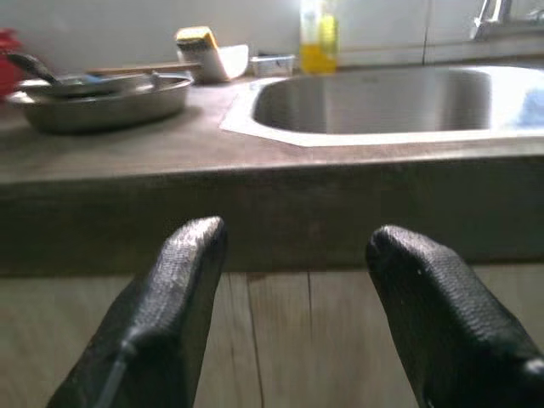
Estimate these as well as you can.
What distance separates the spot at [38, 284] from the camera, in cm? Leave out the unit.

28.6

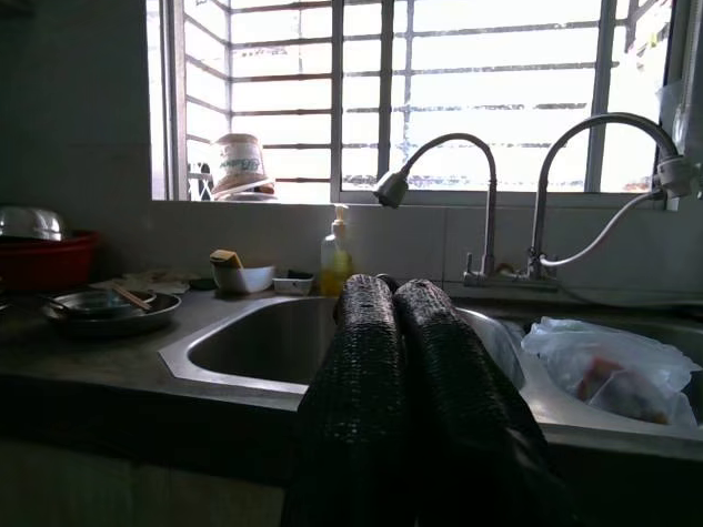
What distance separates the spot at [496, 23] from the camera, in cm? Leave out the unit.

97.1

